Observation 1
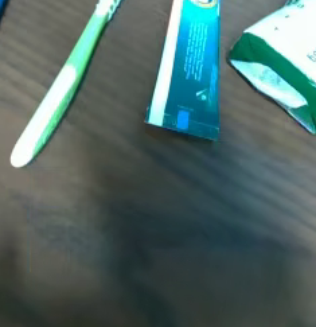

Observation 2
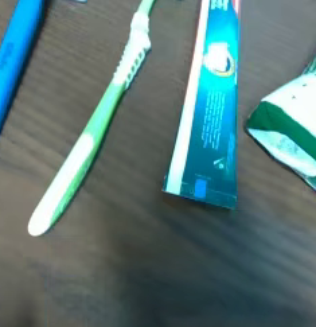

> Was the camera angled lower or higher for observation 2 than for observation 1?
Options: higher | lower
higher
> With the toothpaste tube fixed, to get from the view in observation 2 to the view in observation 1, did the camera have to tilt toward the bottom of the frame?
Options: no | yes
yes
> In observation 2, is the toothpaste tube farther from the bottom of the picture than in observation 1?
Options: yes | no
no
